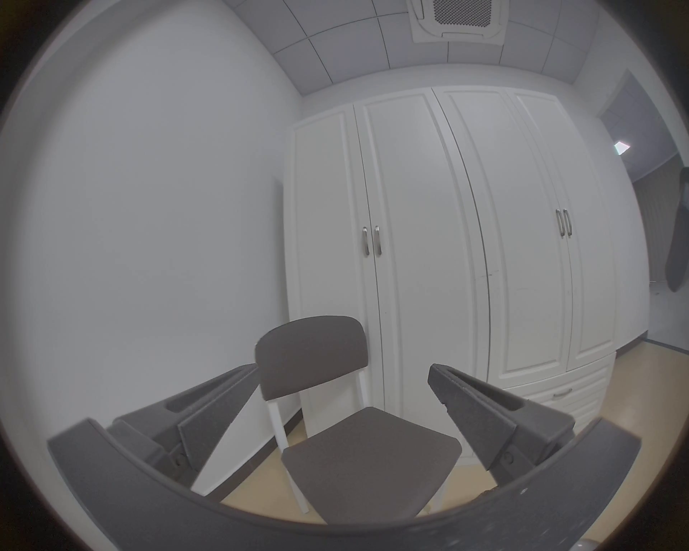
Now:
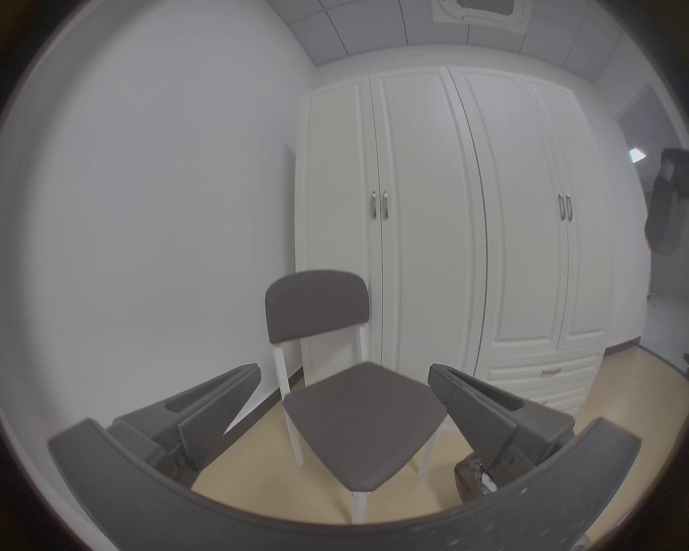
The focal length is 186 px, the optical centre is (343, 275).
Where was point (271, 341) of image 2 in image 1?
[265, 398]
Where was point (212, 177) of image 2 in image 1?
[197, 219]
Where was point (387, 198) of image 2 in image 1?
[379, 232]
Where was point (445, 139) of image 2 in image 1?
[435, 165]
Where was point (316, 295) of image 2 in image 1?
[309, 345]
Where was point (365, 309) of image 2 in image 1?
[363, 353]
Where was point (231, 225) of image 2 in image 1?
[219, 268]
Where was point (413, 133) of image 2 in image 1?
[402, 162]
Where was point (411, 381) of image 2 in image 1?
[418, 426]
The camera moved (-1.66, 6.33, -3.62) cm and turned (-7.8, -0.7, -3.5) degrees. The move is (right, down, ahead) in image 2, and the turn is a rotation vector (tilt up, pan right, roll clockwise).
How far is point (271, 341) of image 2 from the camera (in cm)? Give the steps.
Same point in image 1: (265, 398)
Lens distortion: too large to triangulate
Estimated depth ~ 48.7 cm
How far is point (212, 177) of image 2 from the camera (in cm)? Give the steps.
Same point in image 1: (197, 219)
Lens distortion: too large to triangulate
Estimated depth ~ 59.8 cm
